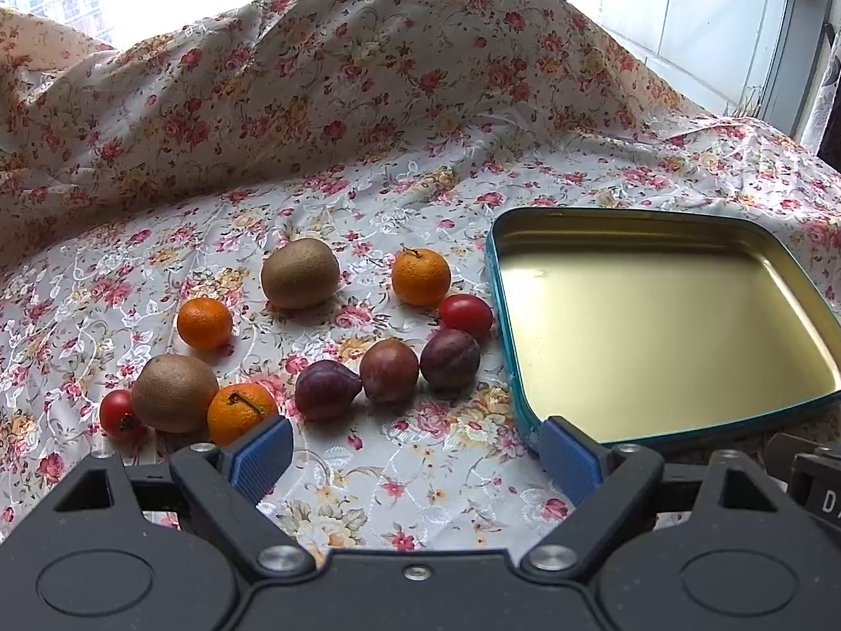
Am I right that the kiwi seen at (300,273) is wider than 0.1 m? Answer yes or no.
No.

Does the plum seen at (451,356) stretch wider than 0.05 m? Answer yes or no.
No.

Identify the one closer to the camera: the flowery cloth or the kiwi seen at (300,273).
kiwi

